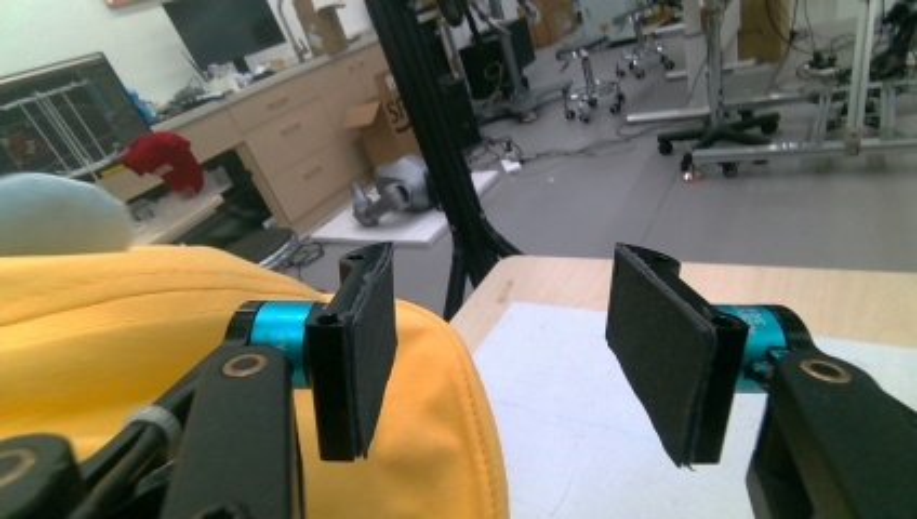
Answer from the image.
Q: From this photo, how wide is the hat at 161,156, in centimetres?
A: 13.0 centimetres
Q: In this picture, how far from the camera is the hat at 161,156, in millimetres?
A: 1292 millimetres
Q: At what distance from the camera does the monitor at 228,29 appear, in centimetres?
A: 271.9 centimetres
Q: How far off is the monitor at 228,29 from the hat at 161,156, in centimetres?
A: 185.0 centimetres
